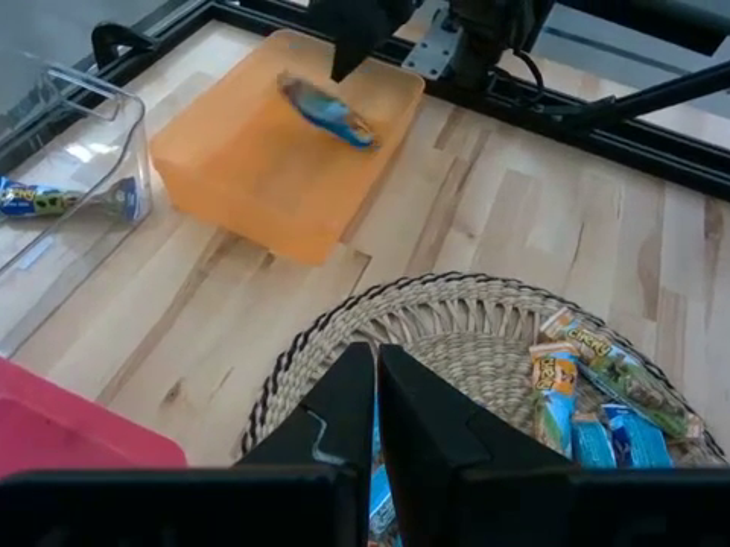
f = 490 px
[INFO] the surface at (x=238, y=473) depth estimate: 0.035 metres
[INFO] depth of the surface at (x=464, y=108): 0.628 metres
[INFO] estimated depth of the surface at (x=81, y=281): 0.401 metres
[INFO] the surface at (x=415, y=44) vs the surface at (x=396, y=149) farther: the surface at (x=415, y=44)
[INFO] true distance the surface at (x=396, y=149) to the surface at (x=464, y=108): 0.129 metres
